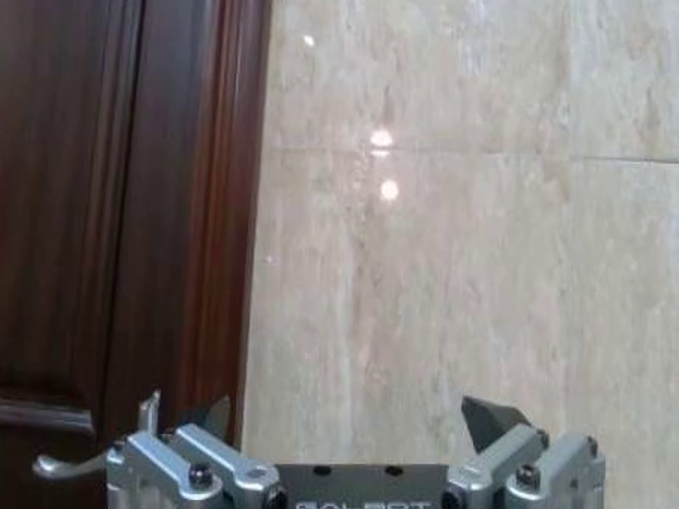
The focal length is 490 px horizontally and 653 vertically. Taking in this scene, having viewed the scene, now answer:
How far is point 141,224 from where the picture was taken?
0.524m

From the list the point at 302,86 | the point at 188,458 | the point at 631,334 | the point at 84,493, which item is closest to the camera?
the point at 188,458

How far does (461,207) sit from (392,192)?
55 mm

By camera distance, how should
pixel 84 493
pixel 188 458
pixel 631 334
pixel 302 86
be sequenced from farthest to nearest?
pixel 84 493 > pixel 302 86 > pixel 631 334 > pixel 188 458

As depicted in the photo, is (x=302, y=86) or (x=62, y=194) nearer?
(x=302, y=86)

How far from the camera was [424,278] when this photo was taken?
0.384 metres

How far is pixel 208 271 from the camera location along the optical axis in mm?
390

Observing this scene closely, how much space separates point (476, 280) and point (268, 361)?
17.0cm

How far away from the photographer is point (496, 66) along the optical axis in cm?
39.6

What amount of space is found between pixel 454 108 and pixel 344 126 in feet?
0.292

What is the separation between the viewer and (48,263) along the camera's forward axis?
0.535 metres

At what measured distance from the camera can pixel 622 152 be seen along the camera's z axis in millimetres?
376

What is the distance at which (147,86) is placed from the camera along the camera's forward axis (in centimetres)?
54.2

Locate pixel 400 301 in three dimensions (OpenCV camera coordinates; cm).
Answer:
(4.7, 2.7, 38.4)

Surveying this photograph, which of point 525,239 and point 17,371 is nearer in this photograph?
point 525,239

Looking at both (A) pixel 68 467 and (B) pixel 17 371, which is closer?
(A) pixel 68 467

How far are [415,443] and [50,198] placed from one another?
0.450m

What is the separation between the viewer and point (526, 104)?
390mm

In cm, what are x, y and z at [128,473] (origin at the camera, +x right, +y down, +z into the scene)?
(-6.6, 5.1, 15.0)

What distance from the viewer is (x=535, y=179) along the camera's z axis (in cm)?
38.2

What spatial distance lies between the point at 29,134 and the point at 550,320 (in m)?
0.571

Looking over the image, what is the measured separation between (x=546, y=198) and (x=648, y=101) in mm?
95

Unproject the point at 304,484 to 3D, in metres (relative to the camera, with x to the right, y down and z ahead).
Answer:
(-0.010, 0.049, 0.140)
